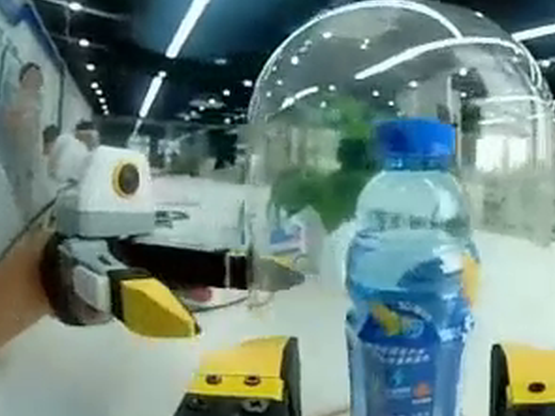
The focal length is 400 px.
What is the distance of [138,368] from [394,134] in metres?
0.333

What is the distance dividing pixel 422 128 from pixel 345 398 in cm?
24.3

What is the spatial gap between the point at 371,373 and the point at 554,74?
513.6 centimetres

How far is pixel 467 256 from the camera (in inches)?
6.85

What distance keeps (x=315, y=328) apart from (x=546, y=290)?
1.238 feet

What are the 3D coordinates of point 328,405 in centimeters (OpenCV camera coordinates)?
(3.1, 16.5, 30.1)

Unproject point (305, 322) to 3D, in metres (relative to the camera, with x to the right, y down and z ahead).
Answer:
(0.030, 0.147, 0.494)

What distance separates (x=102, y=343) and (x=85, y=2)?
4327 millimetres

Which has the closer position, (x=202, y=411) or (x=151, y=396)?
(x=202, y=411)

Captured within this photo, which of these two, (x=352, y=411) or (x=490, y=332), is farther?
(x=490, y=332)

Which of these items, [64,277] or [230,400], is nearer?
[230,400]

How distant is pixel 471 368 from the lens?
1.093 feet

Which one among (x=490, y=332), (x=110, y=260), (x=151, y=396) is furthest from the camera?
(x=490, y=332)

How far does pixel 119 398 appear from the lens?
0.301 m

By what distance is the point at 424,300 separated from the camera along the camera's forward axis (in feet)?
0.559

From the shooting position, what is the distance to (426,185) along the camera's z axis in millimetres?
176

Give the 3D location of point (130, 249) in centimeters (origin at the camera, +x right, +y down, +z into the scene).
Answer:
(-10.6, 3.2, 27.1)

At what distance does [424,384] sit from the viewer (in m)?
0.175

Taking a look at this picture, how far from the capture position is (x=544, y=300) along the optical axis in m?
0.480

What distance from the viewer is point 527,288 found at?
54.0cm

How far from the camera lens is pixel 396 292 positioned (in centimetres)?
17.4

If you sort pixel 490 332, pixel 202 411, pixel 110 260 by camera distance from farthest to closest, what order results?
pixel 490 332 > pixel 110 260 > pixel 202 411

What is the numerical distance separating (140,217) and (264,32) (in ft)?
13.985
